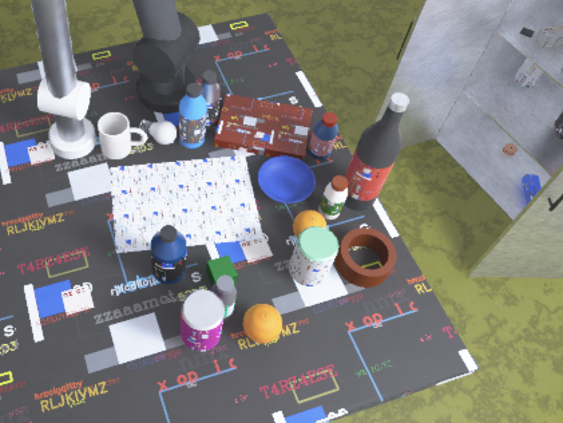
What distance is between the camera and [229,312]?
114.7 centimetres

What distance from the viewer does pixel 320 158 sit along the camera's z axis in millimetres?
1400

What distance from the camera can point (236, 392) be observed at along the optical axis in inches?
43.55

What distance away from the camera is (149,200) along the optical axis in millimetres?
1285

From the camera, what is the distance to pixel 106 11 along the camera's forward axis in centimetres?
270.1

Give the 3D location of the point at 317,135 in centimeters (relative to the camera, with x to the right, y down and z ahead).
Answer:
(7.3, -16.0, 134.6)

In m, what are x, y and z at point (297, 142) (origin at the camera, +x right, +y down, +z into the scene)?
(0.032, -0.151, 1.389)

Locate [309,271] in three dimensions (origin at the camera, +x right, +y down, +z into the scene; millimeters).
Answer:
(48, 108, 1180)

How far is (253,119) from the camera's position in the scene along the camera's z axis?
140.6 cm

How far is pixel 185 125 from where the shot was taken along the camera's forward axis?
131.0 cm

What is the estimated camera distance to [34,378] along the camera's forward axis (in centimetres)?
105.7

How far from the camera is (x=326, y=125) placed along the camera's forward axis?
1321 millimetres
